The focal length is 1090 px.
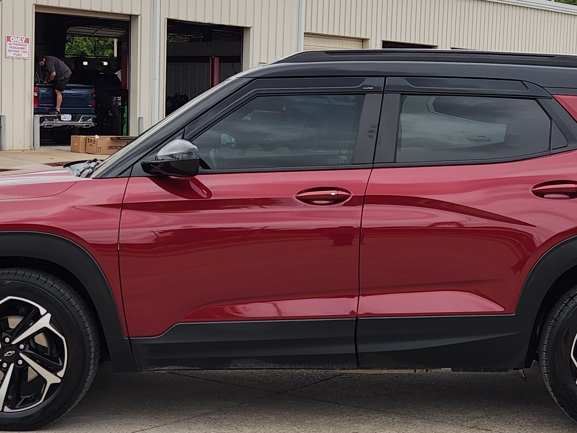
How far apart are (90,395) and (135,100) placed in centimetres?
1942

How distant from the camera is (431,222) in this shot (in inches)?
190

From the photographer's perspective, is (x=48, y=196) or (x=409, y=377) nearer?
(x=48, y=196)

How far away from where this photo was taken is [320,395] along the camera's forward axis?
18.7 ft

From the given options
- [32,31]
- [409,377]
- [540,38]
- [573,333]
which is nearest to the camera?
[573,333]

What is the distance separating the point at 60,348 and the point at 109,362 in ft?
2.60

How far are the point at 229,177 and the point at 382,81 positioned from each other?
0.83 meters

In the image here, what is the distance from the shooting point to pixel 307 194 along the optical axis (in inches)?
191

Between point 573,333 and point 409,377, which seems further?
point 409,377

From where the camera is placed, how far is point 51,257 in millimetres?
4876

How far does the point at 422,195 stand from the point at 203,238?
0.99 m

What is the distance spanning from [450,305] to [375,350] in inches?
15.5

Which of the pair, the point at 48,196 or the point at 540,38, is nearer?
the point at 48,196

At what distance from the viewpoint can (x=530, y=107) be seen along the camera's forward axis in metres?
4.98

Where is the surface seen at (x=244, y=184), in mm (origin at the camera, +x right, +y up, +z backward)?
(-197, 141, -4873)

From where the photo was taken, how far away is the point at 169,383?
595 cm

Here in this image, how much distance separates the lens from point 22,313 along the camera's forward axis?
4.93 meters

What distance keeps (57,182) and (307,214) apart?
3.83ft

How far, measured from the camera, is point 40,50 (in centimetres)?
3364

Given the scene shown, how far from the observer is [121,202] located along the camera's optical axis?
4894mm

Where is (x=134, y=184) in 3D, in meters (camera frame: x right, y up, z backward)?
(-0.69, 0.15, -4.92)

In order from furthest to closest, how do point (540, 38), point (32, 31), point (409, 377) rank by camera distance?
1. point (540, 38)
2. point (32, 31)
3. point (409, 377)

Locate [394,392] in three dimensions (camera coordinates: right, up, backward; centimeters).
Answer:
(56, -94, -579)
